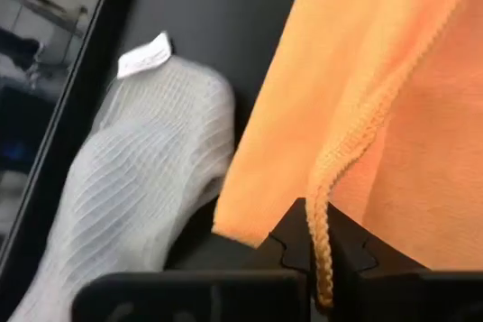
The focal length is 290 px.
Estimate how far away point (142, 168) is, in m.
0.205
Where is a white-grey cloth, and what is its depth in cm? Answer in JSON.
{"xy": [151, 162], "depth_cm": 20.2}
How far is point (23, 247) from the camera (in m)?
0.271
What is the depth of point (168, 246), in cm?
17.7
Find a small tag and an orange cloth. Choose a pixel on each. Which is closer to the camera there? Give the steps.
Small tag: pixel (150, 55), depth ≈ 25.1 cm
Orange cloth: pixel (456, 185), depth ≈ 11.4 cm
Depths: 11.4 < 25.1
Closer to the camera: orange cloth
